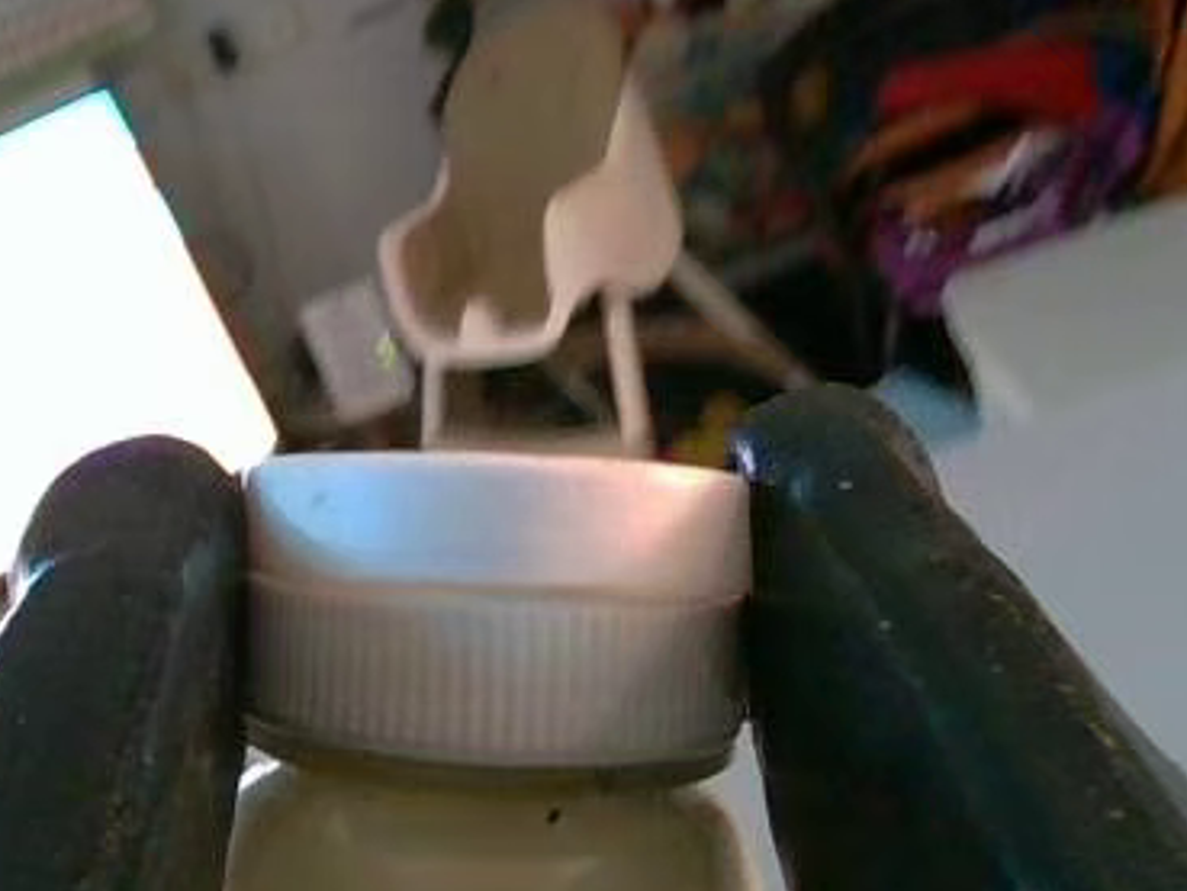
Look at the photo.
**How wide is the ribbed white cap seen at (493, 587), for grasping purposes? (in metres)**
0.021 metres.

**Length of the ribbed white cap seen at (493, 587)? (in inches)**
1.3 inches.

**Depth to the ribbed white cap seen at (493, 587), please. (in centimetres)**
8.5 centimetres.

